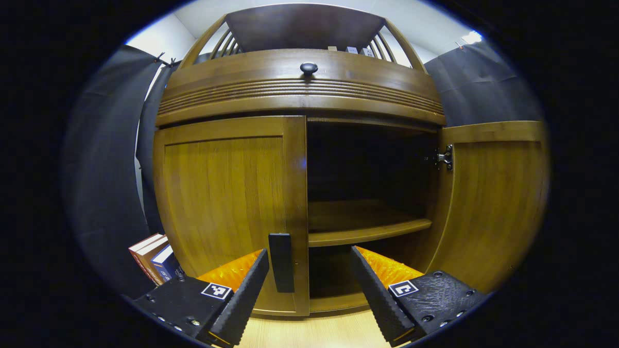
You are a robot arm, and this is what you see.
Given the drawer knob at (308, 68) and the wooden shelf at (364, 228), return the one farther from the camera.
wooden shelf
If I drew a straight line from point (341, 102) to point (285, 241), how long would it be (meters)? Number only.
0.234
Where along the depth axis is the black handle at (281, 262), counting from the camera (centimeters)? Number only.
20.0
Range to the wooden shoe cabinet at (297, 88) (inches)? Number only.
8.4
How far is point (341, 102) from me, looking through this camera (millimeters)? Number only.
219
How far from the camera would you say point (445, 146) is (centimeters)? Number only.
22.8
